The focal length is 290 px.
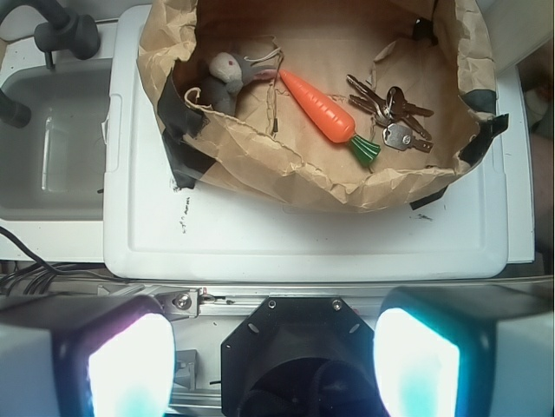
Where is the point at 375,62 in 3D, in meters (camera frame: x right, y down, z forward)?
(0.112, -0.150, 0.279)

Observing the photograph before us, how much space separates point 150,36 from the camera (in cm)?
18.9

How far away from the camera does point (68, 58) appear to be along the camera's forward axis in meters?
0.306

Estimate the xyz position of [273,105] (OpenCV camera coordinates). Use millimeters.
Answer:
(9, -105, 280)

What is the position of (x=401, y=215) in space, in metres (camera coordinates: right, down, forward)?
(0.134, 0.002, 0.274)

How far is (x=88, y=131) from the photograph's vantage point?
0.320 m

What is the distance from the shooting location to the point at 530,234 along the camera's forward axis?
10.67 inches

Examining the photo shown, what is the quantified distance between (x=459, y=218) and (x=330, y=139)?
0.149 m

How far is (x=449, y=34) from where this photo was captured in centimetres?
22.7

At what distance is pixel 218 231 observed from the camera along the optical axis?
0.277 metres

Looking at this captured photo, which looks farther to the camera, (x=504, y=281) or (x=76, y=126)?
(x=76, y=126)

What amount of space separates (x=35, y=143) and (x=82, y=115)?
69 millimetres

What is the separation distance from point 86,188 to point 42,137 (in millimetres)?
91

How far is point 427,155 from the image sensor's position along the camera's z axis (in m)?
0.278

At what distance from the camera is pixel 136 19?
29.4 cm

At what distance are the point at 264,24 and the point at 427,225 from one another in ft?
0.854

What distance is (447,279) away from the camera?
27.0 centimetres

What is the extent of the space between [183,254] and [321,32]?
0.872ft

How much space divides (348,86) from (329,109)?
4.5 cm
